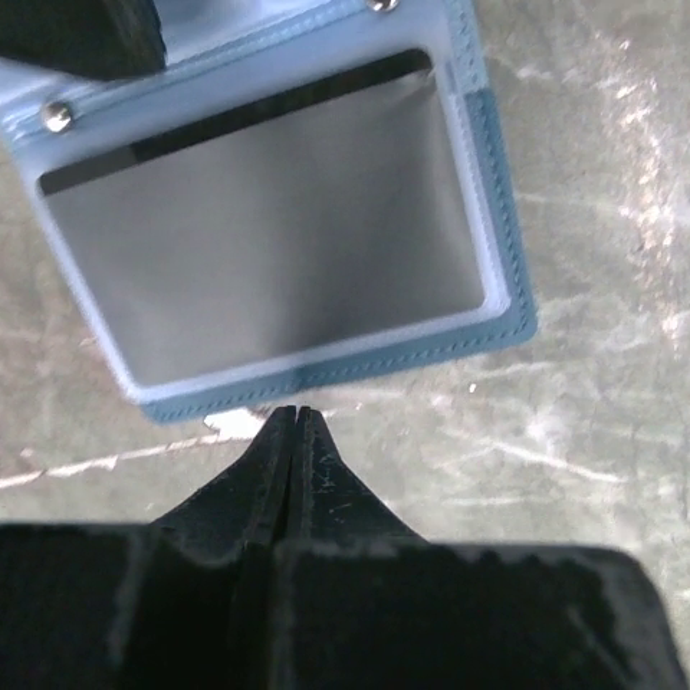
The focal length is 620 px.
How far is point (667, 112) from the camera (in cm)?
12.4
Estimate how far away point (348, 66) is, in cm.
12.0
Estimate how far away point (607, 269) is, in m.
0.141
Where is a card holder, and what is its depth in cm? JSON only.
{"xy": [270, 193], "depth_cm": 13.0}
